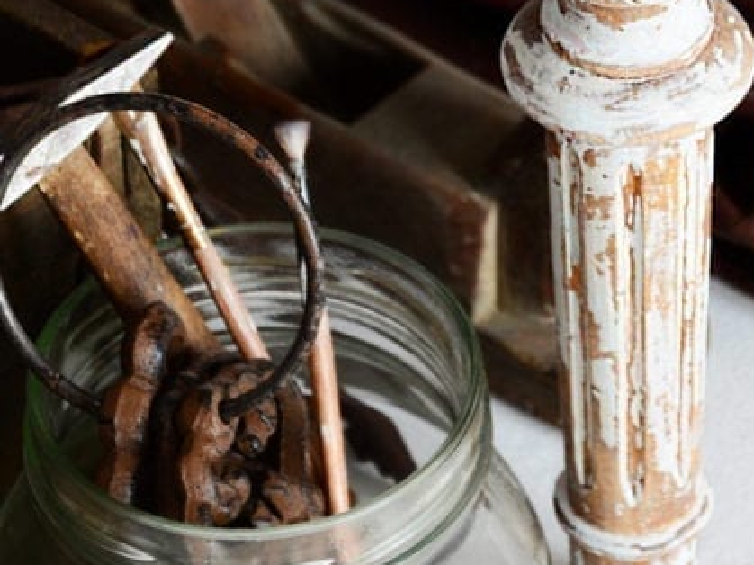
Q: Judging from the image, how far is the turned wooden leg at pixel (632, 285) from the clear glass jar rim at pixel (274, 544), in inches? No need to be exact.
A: Approximately 5 in
